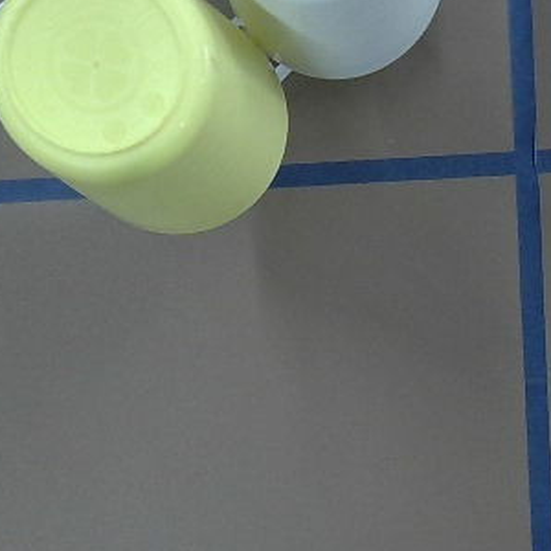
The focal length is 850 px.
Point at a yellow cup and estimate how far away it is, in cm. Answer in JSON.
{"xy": [123, 83], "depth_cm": 21.0}
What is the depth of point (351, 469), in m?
0.371
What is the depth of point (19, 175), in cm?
37.0
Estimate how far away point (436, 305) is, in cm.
36.6
